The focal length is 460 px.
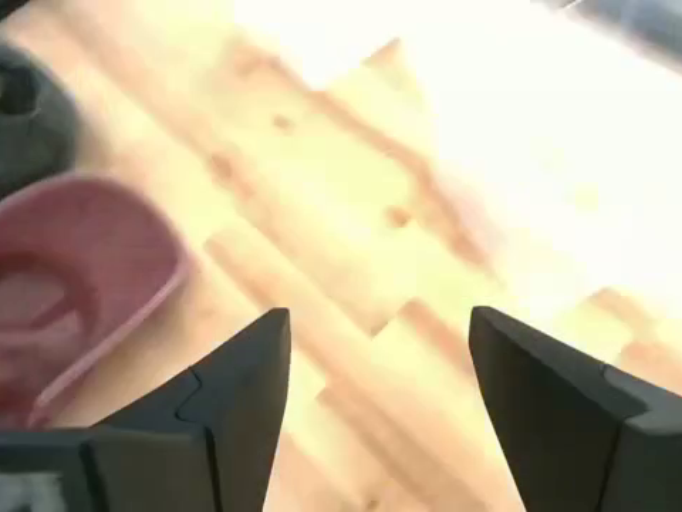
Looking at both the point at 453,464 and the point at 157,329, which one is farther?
the point at 157,329

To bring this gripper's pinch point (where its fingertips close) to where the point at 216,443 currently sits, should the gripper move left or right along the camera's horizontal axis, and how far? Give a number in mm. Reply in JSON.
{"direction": "left", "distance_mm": 28}

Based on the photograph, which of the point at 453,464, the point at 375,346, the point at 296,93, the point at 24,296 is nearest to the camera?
the point at 453,464

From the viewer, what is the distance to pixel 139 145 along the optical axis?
0.435 meters

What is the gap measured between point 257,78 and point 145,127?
11.7cm

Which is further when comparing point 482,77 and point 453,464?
point 482,77

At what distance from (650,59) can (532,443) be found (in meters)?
0.445

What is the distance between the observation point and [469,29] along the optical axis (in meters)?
0.438

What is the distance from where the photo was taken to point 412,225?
368 millimetres

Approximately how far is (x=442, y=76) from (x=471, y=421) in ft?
0.977

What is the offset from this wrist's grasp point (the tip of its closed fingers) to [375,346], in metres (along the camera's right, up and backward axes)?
(0.013, -0.047, -0.226)

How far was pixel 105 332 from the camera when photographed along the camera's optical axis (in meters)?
0.361

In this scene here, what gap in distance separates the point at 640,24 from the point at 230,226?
41.1 cm

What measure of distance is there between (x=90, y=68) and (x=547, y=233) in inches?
18.79

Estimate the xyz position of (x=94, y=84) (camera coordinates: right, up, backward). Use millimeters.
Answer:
(-253, 176, -475)

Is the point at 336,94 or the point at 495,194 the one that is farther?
the point at 336,94

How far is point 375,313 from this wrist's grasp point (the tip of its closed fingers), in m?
0.237

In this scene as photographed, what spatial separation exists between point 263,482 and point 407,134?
356 mm

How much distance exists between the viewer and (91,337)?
1.188 ft

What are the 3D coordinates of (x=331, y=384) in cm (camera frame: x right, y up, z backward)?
(-0.7, -9.1, -32.9)

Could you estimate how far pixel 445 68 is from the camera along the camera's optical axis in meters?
0.424

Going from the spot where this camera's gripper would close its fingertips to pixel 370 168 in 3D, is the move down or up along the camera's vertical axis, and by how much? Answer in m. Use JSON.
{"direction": "up", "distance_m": 0.093}

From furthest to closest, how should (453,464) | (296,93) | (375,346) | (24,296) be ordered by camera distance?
(296,93) > (24,296) > (375,346) > (453,464)

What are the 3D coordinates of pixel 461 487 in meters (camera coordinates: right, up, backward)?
(0.078, -0.149, -0.296)

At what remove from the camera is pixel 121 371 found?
35.1 cm

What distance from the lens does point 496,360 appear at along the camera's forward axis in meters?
0.098

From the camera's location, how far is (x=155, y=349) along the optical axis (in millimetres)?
355
